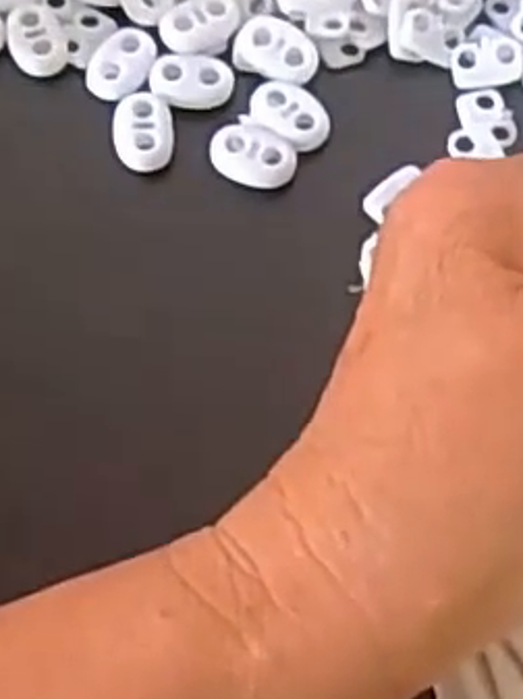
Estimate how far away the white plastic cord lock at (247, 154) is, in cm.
32.0
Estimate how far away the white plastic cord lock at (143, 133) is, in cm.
32.5
